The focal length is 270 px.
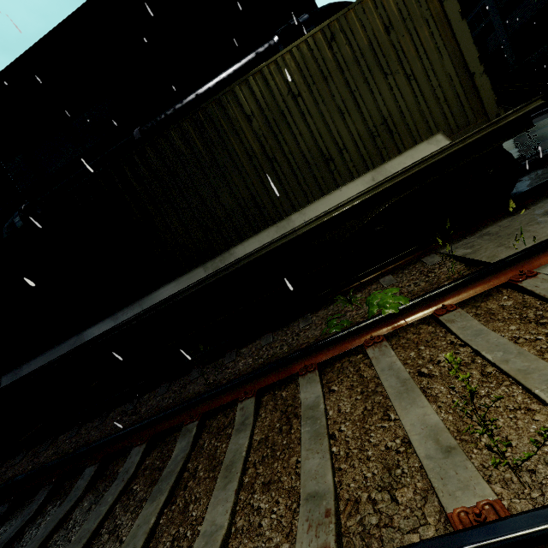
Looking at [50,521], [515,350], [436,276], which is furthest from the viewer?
[436,276]

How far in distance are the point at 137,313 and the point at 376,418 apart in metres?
4.78

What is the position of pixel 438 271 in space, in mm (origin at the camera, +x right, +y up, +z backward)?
(2479, 32, -4121)

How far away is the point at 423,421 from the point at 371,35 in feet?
17.7

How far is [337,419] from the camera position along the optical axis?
2264mm

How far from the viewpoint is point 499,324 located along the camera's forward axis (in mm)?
2336

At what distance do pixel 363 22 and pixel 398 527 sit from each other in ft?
19.8

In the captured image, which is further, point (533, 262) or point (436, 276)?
point (436, 276)

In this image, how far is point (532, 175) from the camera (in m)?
6.08

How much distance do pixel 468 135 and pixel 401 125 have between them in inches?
39.8

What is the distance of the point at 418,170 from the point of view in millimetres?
4410

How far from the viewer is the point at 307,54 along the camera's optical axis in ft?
14.7

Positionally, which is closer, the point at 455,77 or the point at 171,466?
the point at 171,466

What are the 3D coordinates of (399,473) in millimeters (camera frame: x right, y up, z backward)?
(739, -1174, -1615)

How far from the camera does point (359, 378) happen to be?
265cm

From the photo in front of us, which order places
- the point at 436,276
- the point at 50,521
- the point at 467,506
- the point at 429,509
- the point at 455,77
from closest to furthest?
the point at 467,506 → the point at 429,509 → the point at 50,521 → the point at 436,276 → the point at 455,77

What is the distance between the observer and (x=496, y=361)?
1.95 meters

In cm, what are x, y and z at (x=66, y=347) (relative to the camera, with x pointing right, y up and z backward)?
(-434, -153, -573)

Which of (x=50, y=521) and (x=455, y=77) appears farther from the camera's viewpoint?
(x=455, y=77)

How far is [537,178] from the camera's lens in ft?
18.5

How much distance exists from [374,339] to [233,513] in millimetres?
1913

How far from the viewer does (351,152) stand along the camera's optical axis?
469cm

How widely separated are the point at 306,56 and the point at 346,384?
4987mm
